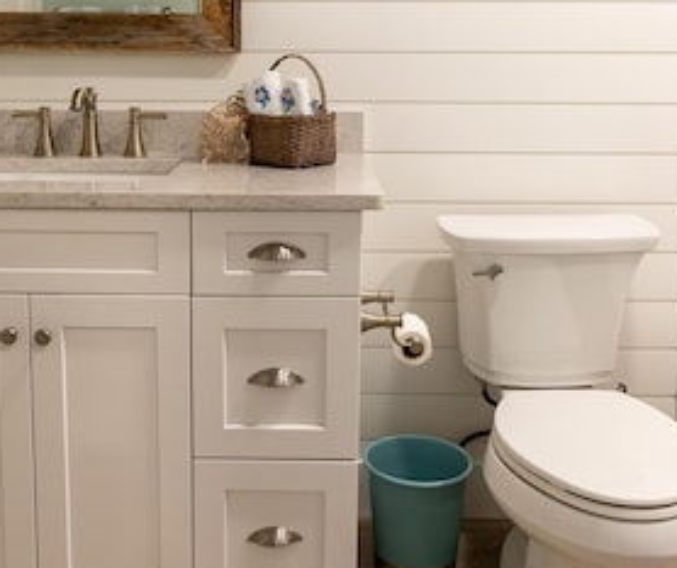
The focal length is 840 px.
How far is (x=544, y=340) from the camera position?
189 cm

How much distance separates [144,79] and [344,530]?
1119 mm

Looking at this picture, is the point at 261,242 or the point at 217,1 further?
the point at 217,1

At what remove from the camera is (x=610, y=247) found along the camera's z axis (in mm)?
1811

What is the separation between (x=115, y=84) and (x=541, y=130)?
1.04 m

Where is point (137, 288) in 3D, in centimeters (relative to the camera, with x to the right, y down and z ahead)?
(-37, 0, 163)

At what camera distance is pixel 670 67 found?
1934 mm

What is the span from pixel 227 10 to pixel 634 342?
1290mm

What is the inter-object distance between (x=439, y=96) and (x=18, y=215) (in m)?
0.97

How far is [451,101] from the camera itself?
199 centimetres

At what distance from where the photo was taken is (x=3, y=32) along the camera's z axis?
79.2 inches

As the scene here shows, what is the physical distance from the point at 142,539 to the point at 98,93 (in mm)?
1005

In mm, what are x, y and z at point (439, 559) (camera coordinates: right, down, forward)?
(234, 602, 2005)

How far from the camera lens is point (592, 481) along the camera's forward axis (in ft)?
4.75

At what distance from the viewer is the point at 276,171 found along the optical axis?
1.81 m

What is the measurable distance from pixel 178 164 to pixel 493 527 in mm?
1192

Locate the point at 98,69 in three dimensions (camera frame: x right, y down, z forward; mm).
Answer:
(-576, -523, 2041)

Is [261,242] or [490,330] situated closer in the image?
[261,242]

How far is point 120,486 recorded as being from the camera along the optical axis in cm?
173

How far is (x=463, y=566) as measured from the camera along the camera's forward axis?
6.84 feet

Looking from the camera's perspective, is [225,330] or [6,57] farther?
[6,57]
